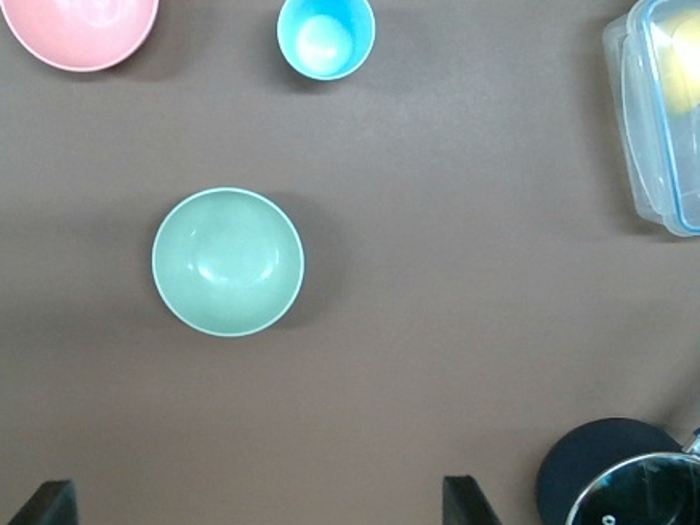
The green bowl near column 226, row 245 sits 43.6 centimetres from the gripper's fingertips.
